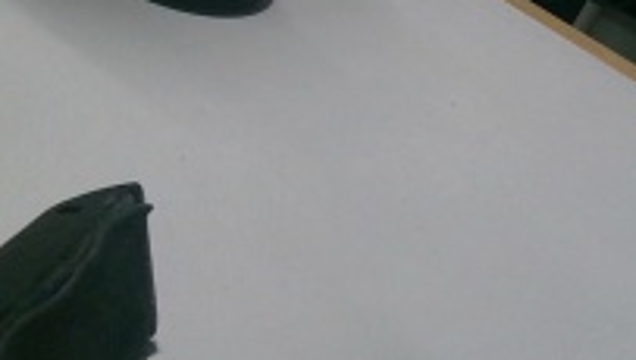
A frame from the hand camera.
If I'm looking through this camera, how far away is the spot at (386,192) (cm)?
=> 22.6
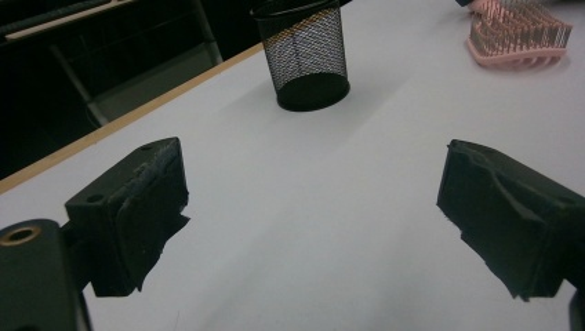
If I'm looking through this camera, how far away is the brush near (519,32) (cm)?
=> 30.0
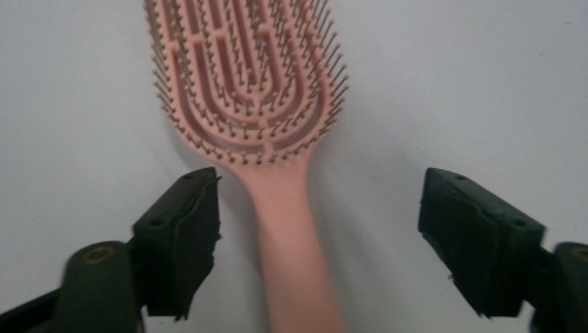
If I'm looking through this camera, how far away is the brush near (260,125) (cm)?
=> 11.9
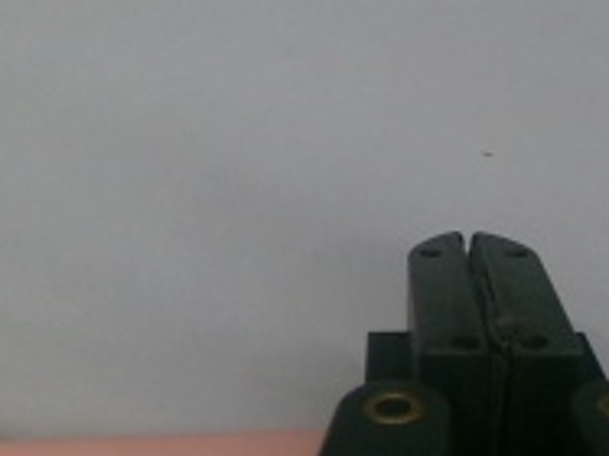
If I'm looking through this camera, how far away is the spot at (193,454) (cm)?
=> 9.1
